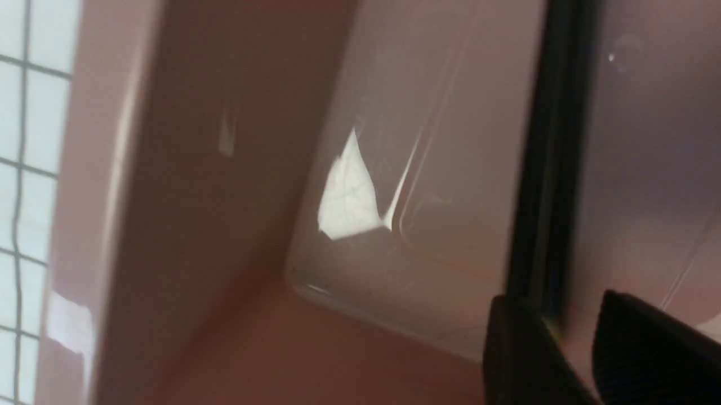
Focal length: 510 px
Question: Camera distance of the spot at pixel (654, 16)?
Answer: 0.162 meters

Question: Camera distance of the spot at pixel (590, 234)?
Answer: 0.183 meters

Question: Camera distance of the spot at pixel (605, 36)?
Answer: 0.165 meters

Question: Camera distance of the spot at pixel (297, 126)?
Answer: 0.157 meters

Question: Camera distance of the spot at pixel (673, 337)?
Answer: 0.097 meters

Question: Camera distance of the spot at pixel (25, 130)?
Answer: 0.204 meters

